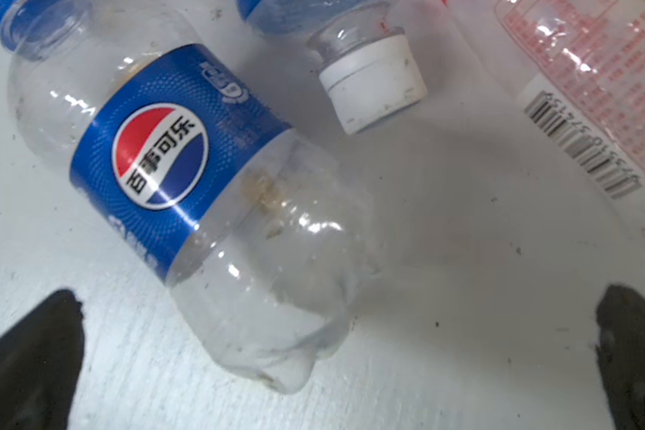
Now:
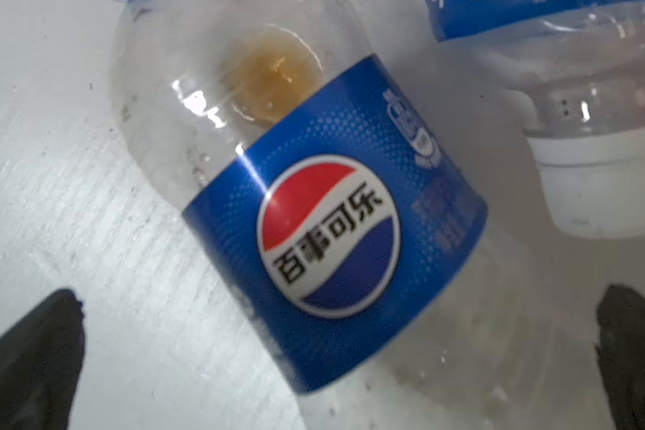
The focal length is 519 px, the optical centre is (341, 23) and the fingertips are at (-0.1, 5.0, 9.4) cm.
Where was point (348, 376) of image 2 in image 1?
[184, 244]
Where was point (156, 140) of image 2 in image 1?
[40, 125]
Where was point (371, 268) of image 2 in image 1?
[189, 167]
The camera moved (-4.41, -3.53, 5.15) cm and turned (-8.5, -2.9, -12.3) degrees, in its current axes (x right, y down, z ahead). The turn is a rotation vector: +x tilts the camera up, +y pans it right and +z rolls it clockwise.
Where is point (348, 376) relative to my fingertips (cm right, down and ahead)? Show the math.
Match in image 1: (184, 244)
Lens distortion: small
With the camera's turn undone = (184, 244) rotated by (8.5, 2.9, 12.3) degrees = (186, 123)
Parallax in y = 123 − 376 = -253 px
Pixels from centre = 123 − 23 = 100 px
Depth = (focal length × move down − pixels from centre × move ahead) / parallax = (519 × (-3.53) − 100 × 5.15) / (-253) = (-1832.07 − 515) / (-253) = -2347.07 / (-253) = 9.3 cm
Right of the camera ≈ 0.1 cm
Down from the camera ≈ 5.9 cm
From the fingertips = (right, down, depth) − fingertips = (0.1, 5.9, 9.3) − (-0.1, 5.0, 9.4) = (0.2, 0.9, -0.1) cm
Would the fingertips close on that exact spot? yes
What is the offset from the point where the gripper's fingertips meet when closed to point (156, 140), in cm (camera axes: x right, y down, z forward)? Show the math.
Match in image 1: (40, 125)
Lens distortion: small
With the camera's turn undone = (40, 125) rotated by (8.5, 2.9, 12.3) degrees = (70, -15)
Parallax in y = -15 − 140 = -155 px
Pixels from centre = -15 − 23 = -38 px
Depth = (focal length × move down − pixels from centre × move ahead) / parallax = (519 × (-3.53) − (-38) × 5.15) / (-155) = (-1832.07 − (-195.7)) / (-155) = -1636.37 / (-155) = 10.6 cm
Right of the camera ≈ -3.8 cm
Down from the camera ≈ 2.2 cm
From the fingertips = (right, down, depth) − fingertips = (-3.8, 2.2, 10.6) − (-0.1, 5.0, 9.4) = (-3.7, -2.8, 1.2) cm
Would the fingertips close on that exact spot? no
